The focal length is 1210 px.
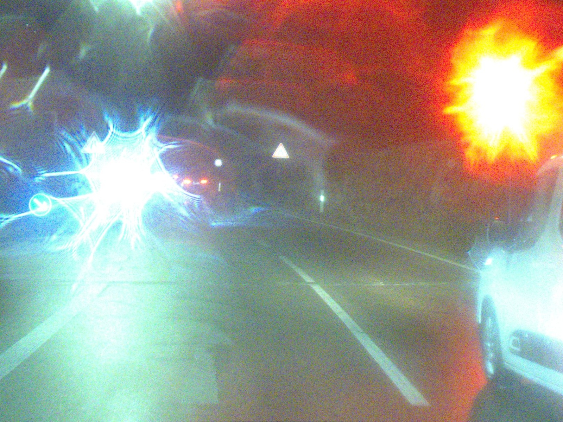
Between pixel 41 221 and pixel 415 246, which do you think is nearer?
pixel 415 246

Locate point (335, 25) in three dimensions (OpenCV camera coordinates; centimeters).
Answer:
(313, -1067, 6991)

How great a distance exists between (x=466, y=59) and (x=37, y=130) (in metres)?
17.8

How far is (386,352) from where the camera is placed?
10733 millimetres

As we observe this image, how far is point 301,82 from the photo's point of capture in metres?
59.5

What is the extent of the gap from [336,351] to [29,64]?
2367cm

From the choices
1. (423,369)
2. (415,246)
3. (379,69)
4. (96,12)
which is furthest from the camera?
(379,69)

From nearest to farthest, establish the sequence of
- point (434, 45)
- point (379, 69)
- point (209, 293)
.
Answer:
point (209, 293) < point (434, 45) < point (379, 69)

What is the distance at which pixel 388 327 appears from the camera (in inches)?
495

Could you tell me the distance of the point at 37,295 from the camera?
108 ft

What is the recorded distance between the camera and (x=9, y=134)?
3287 cm

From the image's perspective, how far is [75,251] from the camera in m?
33.2

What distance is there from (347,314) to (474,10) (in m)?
21.9

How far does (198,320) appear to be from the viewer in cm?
1293

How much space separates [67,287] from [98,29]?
10998 millimetres

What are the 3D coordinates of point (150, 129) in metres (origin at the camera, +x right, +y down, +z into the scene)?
(-4.48, -2.78, 41.18)

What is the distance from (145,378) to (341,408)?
171cm

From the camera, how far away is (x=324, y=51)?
59.3 m

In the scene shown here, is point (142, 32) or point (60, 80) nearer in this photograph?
point (60, 80)

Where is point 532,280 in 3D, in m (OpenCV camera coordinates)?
(1.64, 0.45, 7.88)

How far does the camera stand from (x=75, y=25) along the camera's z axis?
133 ft

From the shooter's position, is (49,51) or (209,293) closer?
(209,293)

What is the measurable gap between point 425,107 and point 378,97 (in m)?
7.17
